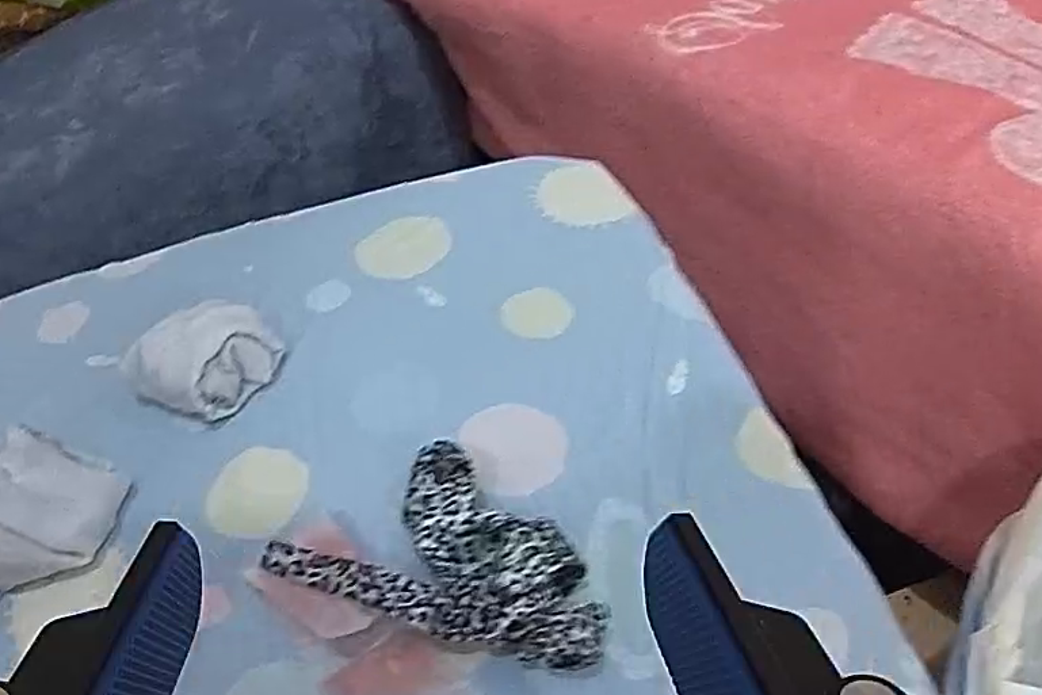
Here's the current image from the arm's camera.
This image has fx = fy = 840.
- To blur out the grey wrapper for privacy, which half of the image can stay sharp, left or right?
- right
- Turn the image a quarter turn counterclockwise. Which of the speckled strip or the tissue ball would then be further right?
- the speckled strip
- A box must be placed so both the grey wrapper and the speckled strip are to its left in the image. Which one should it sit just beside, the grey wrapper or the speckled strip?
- the speckled strip
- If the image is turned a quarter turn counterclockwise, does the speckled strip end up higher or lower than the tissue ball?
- higher
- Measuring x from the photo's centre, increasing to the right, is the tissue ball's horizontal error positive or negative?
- negative
